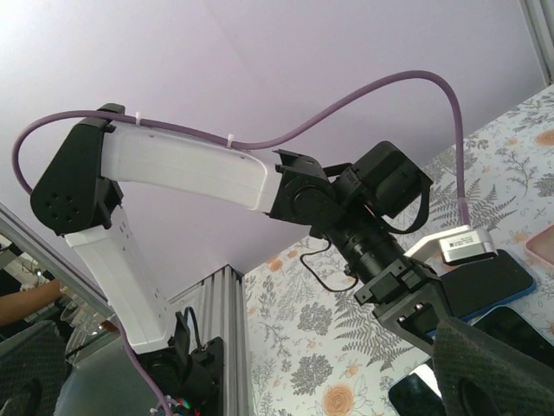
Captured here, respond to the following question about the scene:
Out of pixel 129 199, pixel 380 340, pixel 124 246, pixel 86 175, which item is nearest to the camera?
pixel 86 175

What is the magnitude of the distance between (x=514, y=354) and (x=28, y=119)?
782 mm

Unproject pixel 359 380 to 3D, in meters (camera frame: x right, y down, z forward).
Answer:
(0.098, 0.207, 0.454)

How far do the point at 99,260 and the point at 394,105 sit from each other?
0.58m

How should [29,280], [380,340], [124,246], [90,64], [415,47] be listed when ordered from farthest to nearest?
[29,280] → [415,47] → [90,64] → [380,340] → [124,246]

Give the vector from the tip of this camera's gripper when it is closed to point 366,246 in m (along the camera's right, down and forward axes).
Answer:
(0.096, 0.004, 0.291)

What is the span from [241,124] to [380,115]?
0.859ft

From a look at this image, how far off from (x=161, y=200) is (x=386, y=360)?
20.15 inches

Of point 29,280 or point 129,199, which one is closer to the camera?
point 129,199

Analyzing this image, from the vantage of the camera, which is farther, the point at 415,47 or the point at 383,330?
the point at 415,47

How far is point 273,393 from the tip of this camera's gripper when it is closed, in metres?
0.47

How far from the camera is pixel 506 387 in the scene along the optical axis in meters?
0.07

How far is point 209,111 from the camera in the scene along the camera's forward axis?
67.7 cm

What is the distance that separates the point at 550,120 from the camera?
1.992 ft

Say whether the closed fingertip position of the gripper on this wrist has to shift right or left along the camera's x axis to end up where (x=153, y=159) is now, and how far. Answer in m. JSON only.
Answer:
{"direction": "left", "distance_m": 0.114}

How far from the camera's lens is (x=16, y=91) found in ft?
2.02

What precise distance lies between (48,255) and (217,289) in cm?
37.4

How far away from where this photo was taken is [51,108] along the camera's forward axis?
2.095ft

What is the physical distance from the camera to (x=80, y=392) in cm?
79.0

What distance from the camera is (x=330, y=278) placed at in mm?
620

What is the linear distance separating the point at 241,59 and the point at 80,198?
0.41 metres

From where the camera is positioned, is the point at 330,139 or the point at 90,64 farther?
the point at 330,139

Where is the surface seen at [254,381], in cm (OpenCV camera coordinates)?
(-3.5, 25.6, 54.4)

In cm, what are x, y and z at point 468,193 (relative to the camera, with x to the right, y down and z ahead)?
(28.8, -2.1, 58.7)

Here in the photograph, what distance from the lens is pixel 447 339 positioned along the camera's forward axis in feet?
0.30

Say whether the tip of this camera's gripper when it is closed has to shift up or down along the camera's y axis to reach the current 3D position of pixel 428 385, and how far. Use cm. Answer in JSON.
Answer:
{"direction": "down", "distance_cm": 15.2}

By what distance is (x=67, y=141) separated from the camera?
12.94 inches
